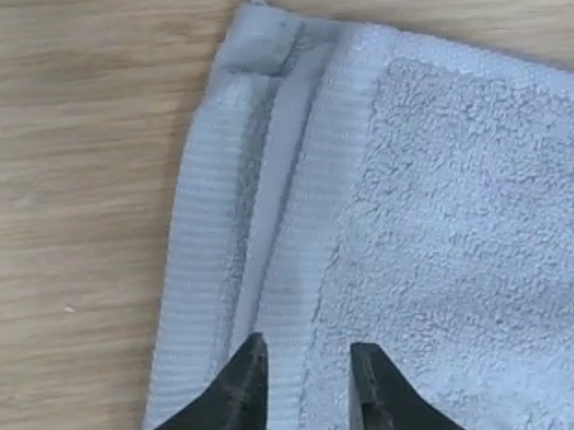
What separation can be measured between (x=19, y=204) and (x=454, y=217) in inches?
4.28

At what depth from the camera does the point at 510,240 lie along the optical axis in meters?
0.191

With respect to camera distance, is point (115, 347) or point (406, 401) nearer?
point (406, 401)

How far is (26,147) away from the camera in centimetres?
17.6

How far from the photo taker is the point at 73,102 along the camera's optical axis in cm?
17.4

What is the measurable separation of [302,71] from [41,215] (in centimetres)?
7.2

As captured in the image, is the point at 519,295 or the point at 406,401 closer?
the point at 406,401

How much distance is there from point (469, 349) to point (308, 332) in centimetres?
4.5

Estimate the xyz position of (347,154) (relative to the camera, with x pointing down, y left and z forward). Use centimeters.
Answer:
(-1.4, -1.5, 17.6)

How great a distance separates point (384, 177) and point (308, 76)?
0.032 metres

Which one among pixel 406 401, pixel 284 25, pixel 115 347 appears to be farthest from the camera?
pixel 115 347

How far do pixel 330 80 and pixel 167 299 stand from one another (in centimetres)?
6.8

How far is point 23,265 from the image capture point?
7.23 inches

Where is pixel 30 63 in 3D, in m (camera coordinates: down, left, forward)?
(-0.034, 0.058, 0.170)

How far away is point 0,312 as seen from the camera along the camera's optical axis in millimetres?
187

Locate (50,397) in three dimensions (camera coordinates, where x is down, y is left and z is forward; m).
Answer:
(0.049, 0.063, 0.195)

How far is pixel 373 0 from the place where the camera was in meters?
0.173

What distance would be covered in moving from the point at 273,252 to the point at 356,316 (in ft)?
0.094

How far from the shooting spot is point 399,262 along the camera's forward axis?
0.190 meters

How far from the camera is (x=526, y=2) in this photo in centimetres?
17.6

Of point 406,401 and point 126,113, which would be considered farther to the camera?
point 126,113

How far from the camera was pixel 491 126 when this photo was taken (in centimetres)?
18.3

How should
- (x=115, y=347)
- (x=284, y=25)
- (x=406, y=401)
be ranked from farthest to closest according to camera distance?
(x=115, y=347) > (x=284, y=25) > (x=406, y=401)
